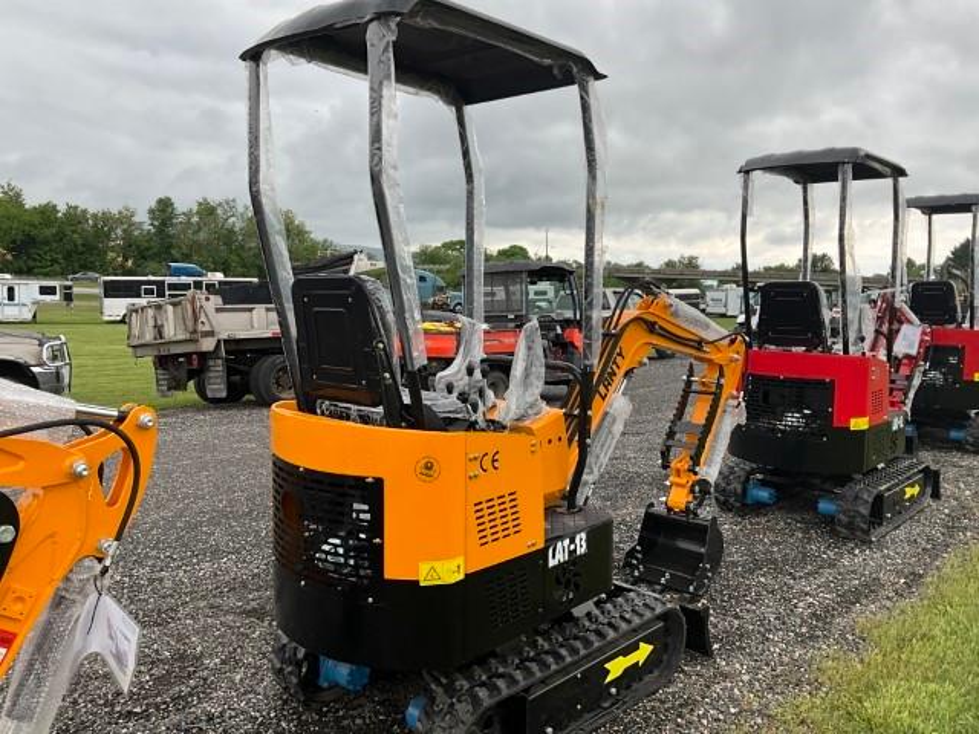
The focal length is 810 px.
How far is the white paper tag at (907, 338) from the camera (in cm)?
861.7
